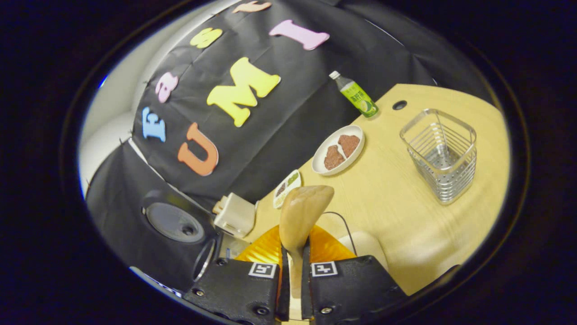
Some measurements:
is the camera less than 400 millimetres away from the counter at <396, 198>
Answer: Yep.
Check: the wooden spoon at <301, 217> nearer than 40 millimetres to camera?
Answer: Nope.
Compute the depth of the surface at <194, 220> in camera coordinates. Reply in plain English.
Answer: From the viewpoint of this photo, the surface at <194, 220> is 411 millimetres away.
